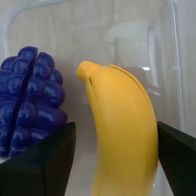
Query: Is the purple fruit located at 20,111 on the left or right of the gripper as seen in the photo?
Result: left
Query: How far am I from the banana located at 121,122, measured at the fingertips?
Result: ~2.4 cm
